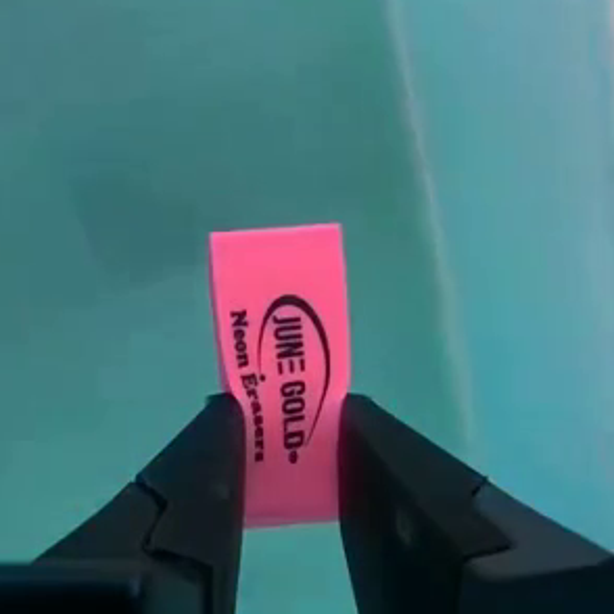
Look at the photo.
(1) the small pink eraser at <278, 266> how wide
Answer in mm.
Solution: roughly 19 mm
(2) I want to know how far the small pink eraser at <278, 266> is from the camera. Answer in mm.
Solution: It's 99 mm away.
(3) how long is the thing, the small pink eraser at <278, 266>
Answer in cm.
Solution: 4.4 cm, roughly.
